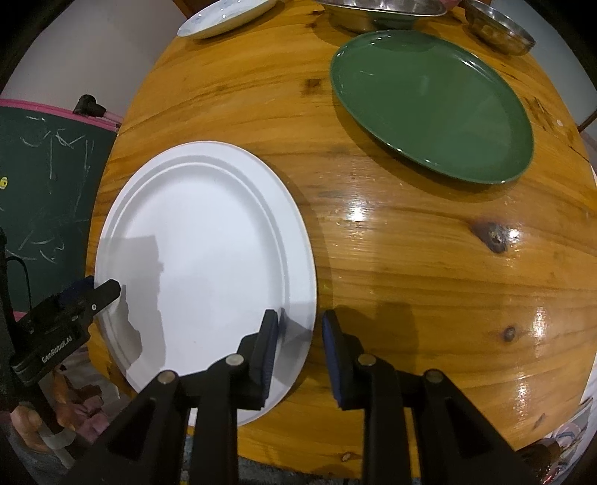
The green plate seen at (428,104) is at a depth of 4.9 in.
As the crow flies, the green plate seen at (428,104) to the round wooden table seen at (428,261) is 4.7 in.
Looking through the camera, the round wooden table seen at (428,261) is about 4.9 in away.
Seen from the camera, the surface at (462,166) lies at a depth of 4.5 in.
